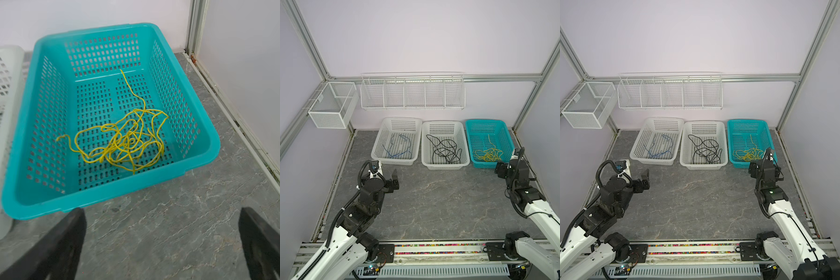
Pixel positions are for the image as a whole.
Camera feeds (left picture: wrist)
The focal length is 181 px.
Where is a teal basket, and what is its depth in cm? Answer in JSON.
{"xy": [45, 132], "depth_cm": 28.4}
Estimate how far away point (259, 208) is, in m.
0.290
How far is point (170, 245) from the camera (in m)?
0.259
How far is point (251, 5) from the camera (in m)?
0.352
